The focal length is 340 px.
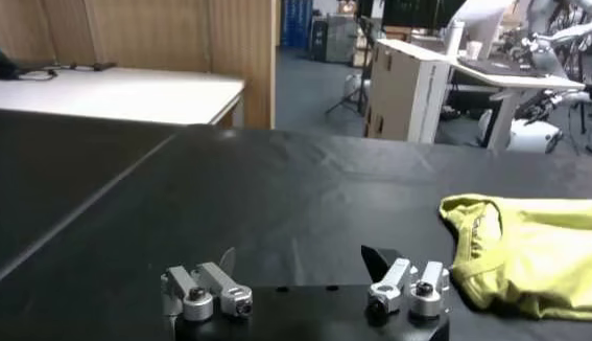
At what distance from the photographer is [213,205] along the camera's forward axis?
48.8 cm

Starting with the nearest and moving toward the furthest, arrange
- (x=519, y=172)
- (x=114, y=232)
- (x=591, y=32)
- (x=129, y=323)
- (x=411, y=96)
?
(x=129, y=323) → (x=114, y=232) → (x=519, y=172) → (x=411, y=96) → (x=591, y=32)

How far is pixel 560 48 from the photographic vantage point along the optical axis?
8.760ft

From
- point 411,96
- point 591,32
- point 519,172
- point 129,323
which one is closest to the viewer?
point 129,323

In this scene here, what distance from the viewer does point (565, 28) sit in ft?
8.770

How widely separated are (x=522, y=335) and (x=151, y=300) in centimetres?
35.4

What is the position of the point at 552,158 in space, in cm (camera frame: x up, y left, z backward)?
(2.5, -53.2, -71.9)

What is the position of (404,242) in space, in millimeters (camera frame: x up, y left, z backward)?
(-91, -137, -437)

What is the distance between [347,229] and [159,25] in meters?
1.352

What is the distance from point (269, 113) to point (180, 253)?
3.284ft

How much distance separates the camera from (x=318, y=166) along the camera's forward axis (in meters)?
0.619

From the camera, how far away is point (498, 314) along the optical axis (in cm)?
34.3

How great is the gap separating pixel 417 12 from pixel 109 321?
2.375m

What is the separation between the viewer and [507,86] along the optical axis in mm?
1440

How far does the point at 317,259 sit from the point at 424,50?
1.339 m

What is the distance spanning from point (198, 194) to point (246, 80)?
0.914 metres

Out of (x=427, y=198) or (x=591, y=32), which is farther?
(x=591, y=32)

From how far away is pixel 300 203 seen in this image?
50.7 cm

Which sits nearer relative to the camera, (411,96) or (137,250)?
(137,250)

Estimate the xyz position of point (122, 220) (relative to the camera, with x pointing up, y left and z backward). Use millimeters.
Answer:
(-65, 226, -440)

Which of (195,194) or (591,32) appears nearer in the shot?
(195,194)

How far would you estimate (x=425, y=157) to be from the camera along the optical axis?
2.229 ft

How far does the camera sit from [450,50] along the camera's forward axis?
193.8 cm
